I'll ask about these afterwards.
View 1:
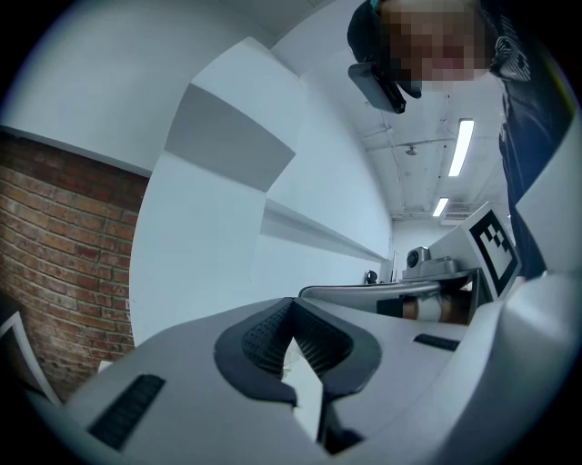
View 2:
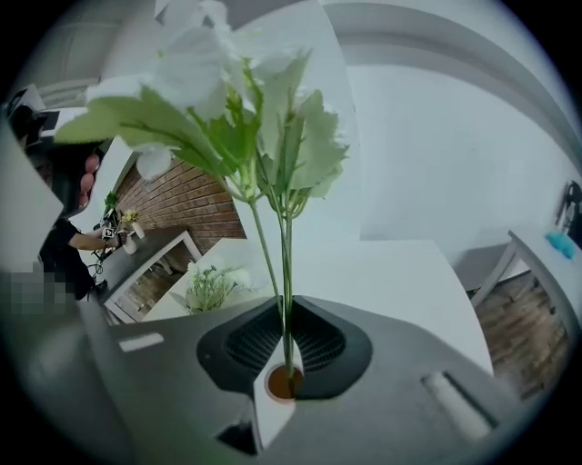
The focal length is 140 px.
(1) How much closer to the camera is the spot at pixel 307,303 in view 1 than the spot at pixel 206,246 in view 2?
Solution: 33.8 in
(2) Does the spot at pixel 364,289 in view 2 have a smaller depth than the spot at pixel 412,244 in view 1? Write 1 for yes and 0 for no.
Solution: 1
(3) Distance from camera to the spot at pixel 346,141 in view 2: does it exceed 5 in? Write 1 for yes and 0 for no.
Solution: 1
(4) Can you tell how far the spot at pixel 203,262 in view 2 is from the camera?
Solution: 17.2 in
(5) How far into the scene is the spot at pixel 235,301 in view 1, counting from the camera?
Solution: 17.9 in
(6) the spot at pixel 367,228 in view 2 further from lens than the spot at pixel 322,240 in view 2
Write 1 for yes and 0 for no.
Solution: 1
